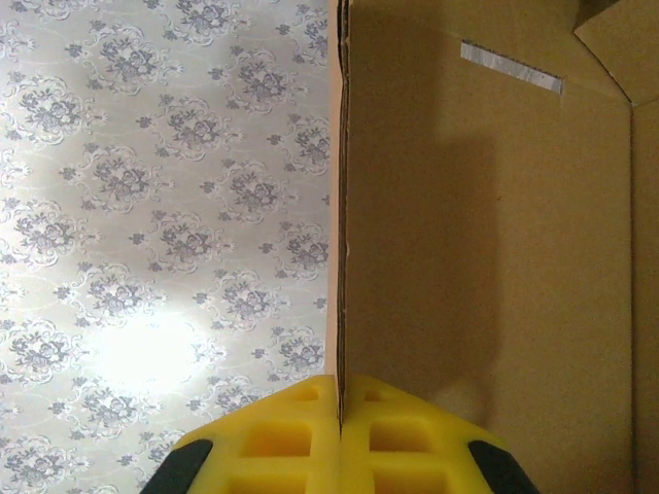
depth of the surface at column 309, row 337 457 millimeters
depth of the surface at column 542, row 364 162 millimeters
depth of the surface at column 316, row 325 458 millimeters
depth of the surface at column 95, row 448 410 millimeters
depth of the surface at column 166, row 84 401 millimeters
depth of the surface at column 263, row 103 425 millimeters
